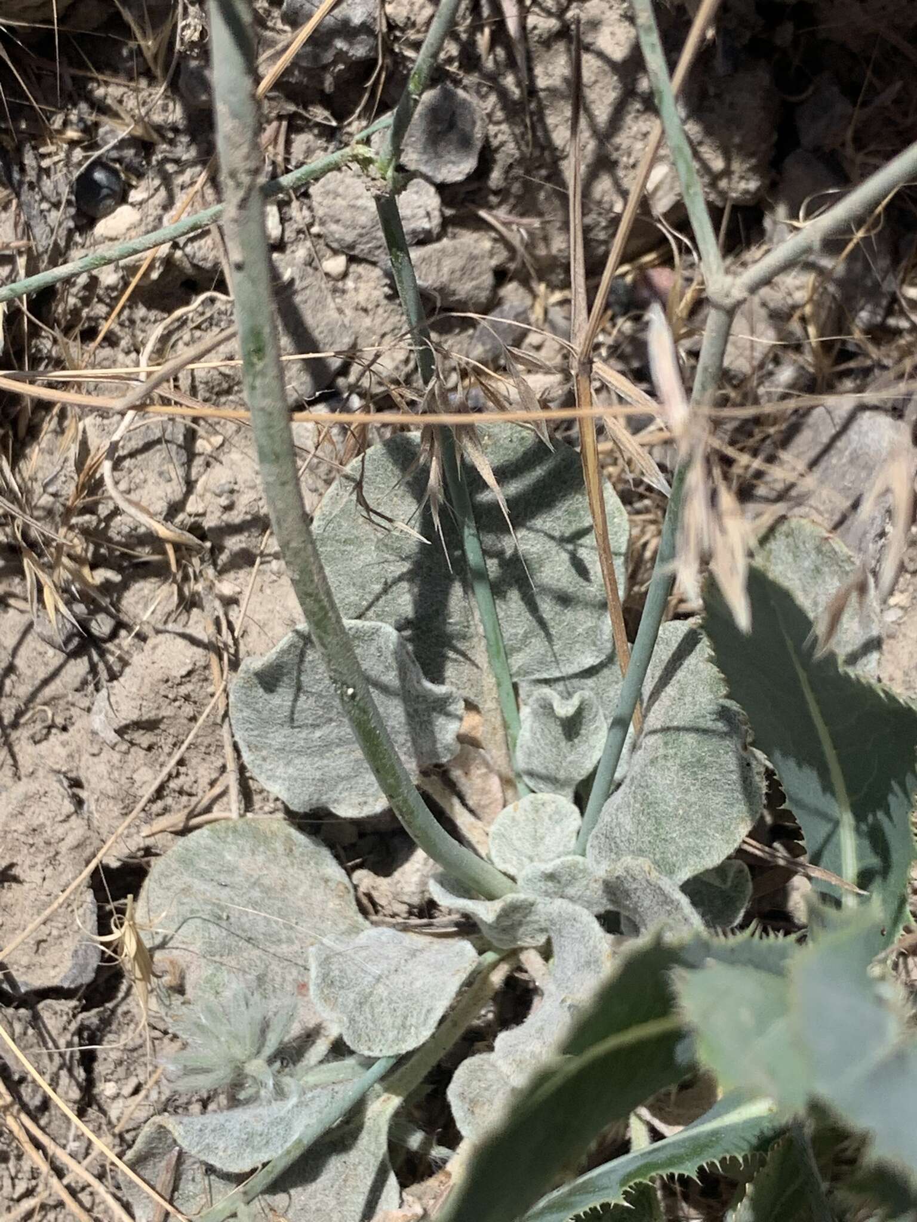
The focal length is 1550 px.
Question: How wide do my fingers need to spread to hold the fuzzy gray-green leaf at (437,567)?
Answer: approximately 1.8 in

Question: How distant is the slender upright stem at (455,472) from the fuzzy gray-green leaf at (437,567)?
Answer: approximately 0.8 in

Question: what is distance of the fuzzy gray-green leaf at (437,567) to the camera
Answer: approximately 8.9 in

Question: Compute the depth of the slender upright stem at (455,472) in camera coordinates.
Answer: approximately 8.4 in

